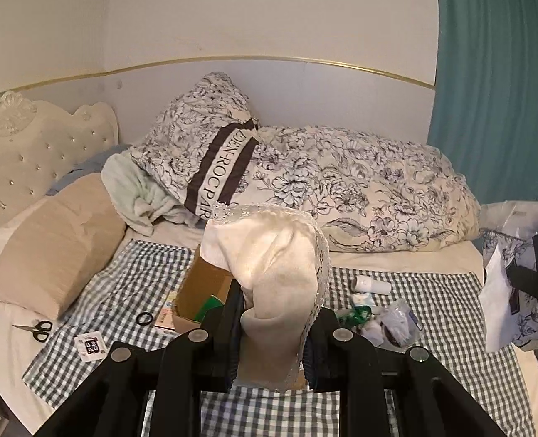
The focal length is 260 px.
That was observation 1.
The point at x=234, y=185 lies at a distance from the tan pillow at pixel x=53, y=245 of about 20 inches.
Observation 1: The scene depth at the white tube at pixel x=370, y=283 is 22 inches.
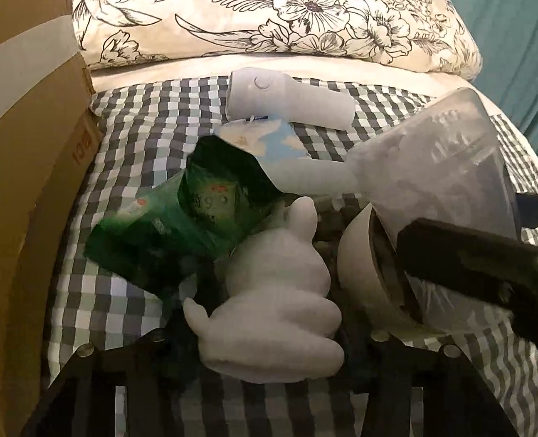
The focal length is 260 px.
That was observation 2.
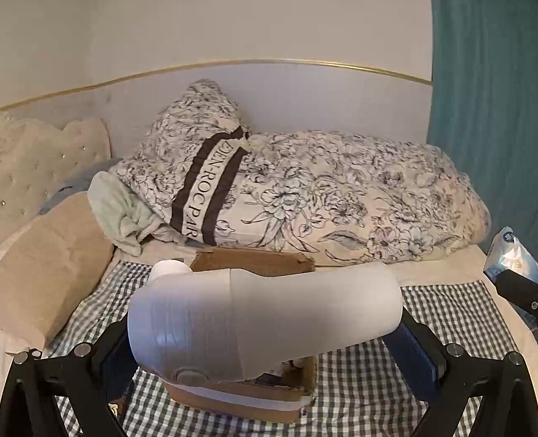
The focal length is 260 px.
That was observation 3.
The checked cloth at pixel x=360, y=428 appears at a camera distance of 12 inches.
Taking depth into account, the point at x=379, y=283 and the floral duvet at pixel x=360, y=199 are 26 inches apart.
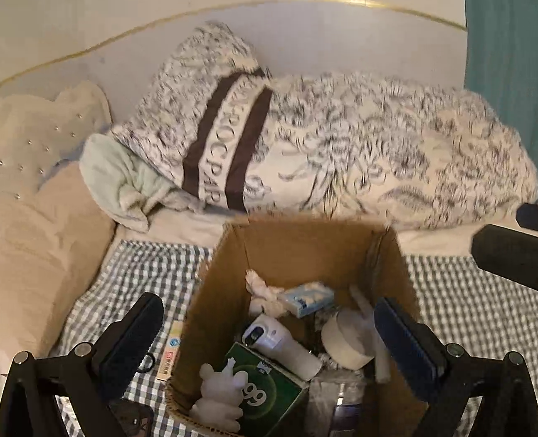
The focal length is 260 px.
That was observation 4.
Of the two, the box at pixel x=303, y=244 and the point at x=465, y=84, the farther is the point at x=465, y=84.
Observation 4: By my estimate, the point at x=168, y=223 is 24 inches from the camera.
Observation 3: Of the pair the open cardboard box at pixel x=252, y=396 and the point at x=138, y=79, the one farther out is the point at x=138, y=79.
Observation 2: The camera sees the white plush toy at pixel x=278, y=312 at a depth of 3 inches.
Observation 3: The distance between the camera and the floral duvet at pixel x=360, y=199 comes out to 27 inches.
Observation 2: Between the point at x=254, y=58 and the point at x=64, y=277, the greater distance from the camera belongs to the point at x=254, y=58.
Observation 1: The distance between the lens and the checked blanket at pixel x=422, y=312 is 20 inches.
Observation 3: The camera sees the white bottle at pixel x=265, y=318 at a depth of 3 inches.
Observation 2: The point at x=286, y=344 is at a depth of 3 inches.
